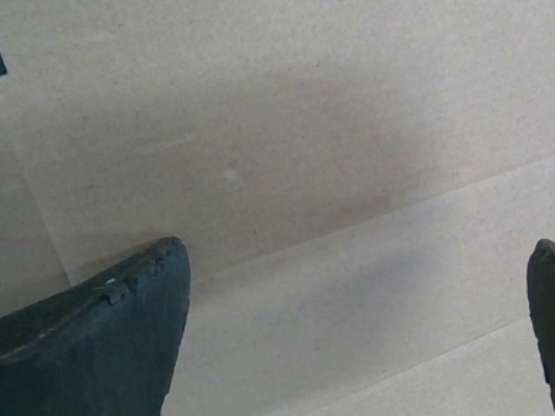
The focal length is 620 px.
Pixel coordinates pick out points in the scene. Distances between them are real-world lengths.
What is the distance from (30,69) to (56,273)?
0.153 ft

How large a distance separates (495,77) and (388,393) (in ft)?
0.344

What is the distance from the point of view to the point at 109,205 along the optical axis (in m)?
0.144

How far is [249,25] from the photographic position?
0.136 meters

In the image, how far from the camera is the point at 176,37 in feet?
0.435

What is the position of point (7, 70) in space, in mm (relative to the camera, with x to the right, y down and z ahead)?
(-52, -27, 126)

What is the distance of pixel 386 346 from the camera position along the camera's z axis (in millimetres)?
189

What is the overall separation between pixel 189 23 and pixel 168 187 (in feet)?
0.123

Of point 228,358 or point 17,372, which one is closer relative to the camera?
point 17,372

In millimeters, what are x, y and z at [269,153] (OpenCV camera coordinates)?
(-1, -13, 150)

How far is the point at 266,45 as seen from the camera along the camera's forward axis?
0.139m

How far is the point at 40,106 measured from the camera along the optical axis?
13.1 centimetres

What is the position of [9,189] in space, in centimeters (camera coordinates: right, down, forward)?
(-5.5, -0.4, 13.6)

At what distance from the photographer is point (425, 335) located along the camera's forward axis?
0.634ft

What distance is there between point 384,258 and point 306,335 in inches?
1.21

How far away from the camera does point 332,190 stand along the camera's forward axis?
0.160 meters

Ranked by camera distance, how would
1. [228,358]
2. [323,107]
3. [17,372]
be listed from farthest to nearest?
[228,358] > [323,107] > [17,372]

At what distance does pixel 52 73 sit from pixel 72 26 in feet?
0.034

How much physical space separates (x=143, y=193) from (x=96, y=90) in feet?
0.084

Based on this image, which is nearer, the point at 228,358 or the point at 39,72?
the point at 39,72

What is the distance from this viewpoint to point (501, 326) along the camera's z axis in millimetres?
203

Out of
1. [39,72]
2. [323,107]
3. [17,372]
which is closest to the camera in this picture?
[17,372]

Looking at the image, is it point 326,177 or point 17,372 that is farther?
point 326,177
